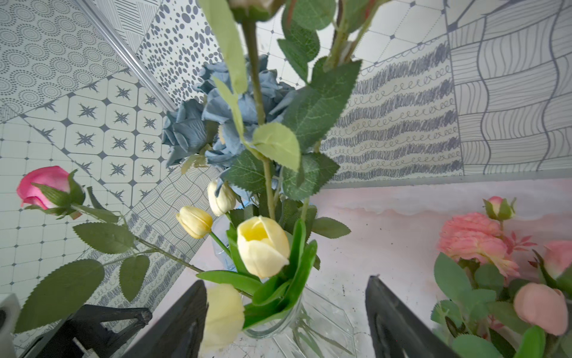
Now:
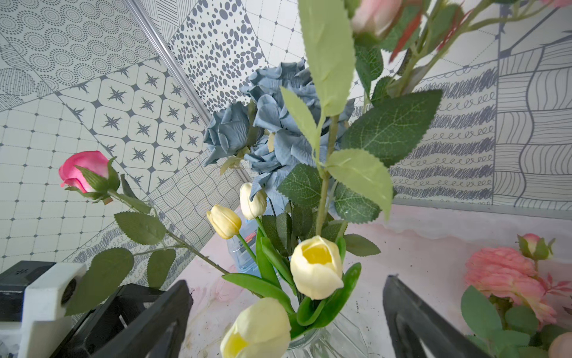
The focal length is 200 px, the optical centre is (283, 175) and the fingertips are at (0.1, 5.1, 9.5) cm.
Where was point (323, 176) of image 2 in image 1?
[259, 156]
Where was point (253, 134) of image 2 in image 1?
[212, 130]
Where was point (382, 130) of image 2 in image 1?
[313, 106]
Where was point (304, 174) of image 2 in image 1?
[249, 159]
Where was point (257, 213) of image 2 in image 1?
[226, 208]
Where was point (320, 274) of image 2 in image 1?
[257, 250]
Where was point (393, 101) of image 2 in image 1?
[322, 77]
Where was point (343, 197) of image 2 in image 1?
[289, 177]
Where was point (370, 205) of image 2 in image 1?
[310, 180]
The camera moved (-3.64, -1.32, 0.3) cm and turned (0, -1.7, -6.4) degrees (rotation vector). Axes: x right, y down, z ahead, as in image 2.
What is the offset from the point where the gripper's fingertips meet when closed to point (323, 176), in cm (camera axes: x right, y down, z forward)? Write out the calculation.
Same point in image 1: (259, 156)
Lens distortion: small
Without the rotation = (259, 156) rotated by (0, 1.7, 6.4) degrees = (267, 154)
Disparity in x = 267 - 323 = -56 px
Pixels from centre = 267 - 283 = -16 px
Depth = (focal length * move right - pixels from centre * move ahead) / disparity = (200 * (-3.64) - (-16) * 0.3) / (-56) = (-728 - (-4.8)) / (-56) = -723.2 / (-56) = 12.9 cm
Right of the camera = (x - centre x) * depth / focal length = (323 - 283) * 12.9 / 200 = 2.6 cm
Down from the camera = (y - centre y) * depth / focal length = (176 - 175) * 12.9 / 200 = 0.1 cm
Offset = (right, down, depth) - fingertips = (2.6, 0.1, 12.9) - (0.1, 5.1, 9.5) = (2.5, -5.0, 3.4) cm
Would closing now pinch that exact spot? no
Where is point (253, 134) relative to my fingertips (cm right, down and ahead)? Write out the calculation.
Same point in image 1: (212, 130)
Lens distortion: small
Without the rotation = (212, 130) rotated by (0, 1.7, 6.4) degrees = (224, 123)
Disparity in x = 224 - 253 = -29 px
Pixels from centre = 224 - 283 = -59 px
Depth = (focal length * move right - pixels from centre * move ahead) / disparity = (200 * (-3.64) - (-59) * 0.3) / (-29) = (-728 - (-17.7)) / (-29) = -710.3 / (-29) = 24.5 cm
Right of the camera ~ -3.6 cm
Down from the camera ~ -4.6 cm
Offset = (right, down, depth) - fingertips = (-3.6, -4.6, 24.5) - (0.1, 5.1, 9.5) = (-3.7, -9.7, 15.0) cm
Would closing now pinch that exact spot? no
